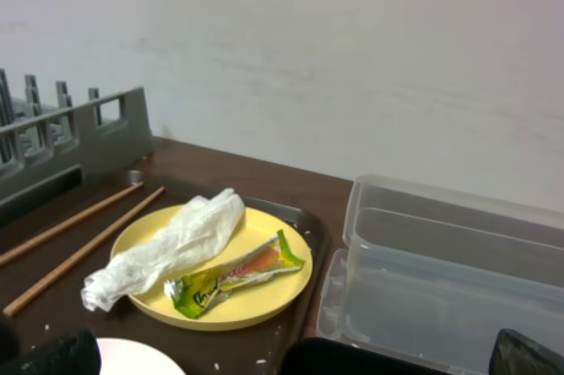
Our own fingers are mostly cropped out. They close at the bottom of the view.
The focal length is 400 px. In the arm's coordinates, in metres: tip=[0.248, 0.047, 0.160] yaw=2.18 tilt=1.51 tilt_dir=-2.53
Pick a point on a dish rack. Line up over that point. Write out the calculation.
Dish rack: pixel (0, 150)
Where the gripper would land: below the image
Offset right in the image ~ -0.274 m
Offset up in the image ~ 0.291 m
Image right, in the arm's axes = (cos(yaw), sin(yaw)) = (cos(2.18), sin(2.18)) = (-0.572, 0.820)
Image up, in the arm's axes = (-sin(yaw), cos(yaw)) = (-0.820, -0.572)
Move = offset right * image right + offset up * image up = -0.274 * (-0.572, 0.820) + 0.291 * (-0.820, -0.572) = (-0.082, -0.391) m
Target = tip + move = (0.248, 0.047) + (-0.082, -0.391) = (0.166, -0.344) m
Length of the move = sqrt((-0.082)**2 + (-0.391)**2) = 0.400 m
Lined up before moving (within 0.02 m)? 0.400 >= 0.02, so no
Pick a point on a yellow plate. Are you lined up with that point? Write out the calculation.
Yellow plate: pixel (259, 300)
Where the gripper would land: below the image
Offset right in the image ~ -0.016 m
Offset up in the image ~ 0.208 m
Image right, in the arm's axes = (cos(yaw), sin(yaw)) = (cos(2.18), sin(2.18)) = (-0.572, 0.820)
Image up, in the arm's axes = (-sin(yaw), cos(yaw)) = (-0.820, -0.572)
Move = offset right * image right + offset up * image up = -0.016 * (-0.572, 0.820) + 0.208 * (-0.820, -0.572) = (-0.161, -0.132) m
Target = tip + move = (0.248, 0.047) + (-0.161, -0.132) = (0.087, -0.085) m
Length of the move = sqrt((-0.161)**2 + (-0.132)**2) = 0.208 m
Lined up (within 0.02 m)? 0.208 >= 0.02, so no
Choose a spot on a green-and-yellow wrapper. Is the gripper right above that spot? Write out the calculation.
Green-and-yellow wrapper: pixel (193, 291)
Where the gripper would land: below the image
Offset right in the image ~ -0.070 m
Offset up in the image ~ 0.197 m
Image right, in the arm's axes = (cos(yaw), sin(yaw)) = (cos(2.18), sin(2.18)) = (-0.572, 0.820)
Image up, in the arm's axes = (-sin(yaw), cos(yaw)) = (-0.820, -0.572)
Move = offset right * image right + offset up * image up = -0.070 * (-0.572, 0.820) + 0.197 * (-0.820, -0.572) = (-0.121, -0.170) m
Target = tip + move = (0.248, 0.047) + (-0.121, -0.170) = (0.127, -0.123) m
Length of the move = sqrt((-0.121)**2 + (-0.170)**2) = 0.209 m
Lined up (within 0.02 m)? 0.209 >= 0.02, so no
